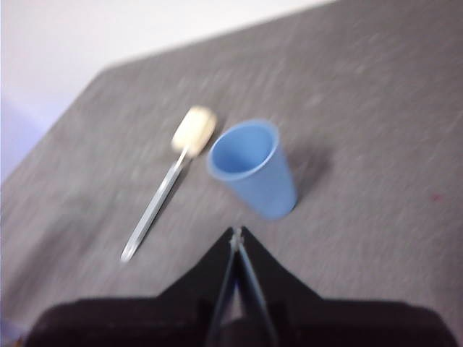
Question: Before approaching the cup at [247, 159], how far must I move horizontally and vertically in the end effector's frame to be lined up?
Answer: right by 13 mm, then down by 59 mm

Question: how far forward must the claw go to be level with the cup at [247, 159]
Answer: 268 mm

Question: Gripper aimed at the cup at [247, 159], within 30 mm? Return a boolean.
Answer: false

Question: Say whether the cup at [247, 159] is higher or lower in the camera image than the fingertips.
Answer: higher

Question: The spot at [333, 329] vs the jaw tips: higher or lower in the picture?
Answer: lower

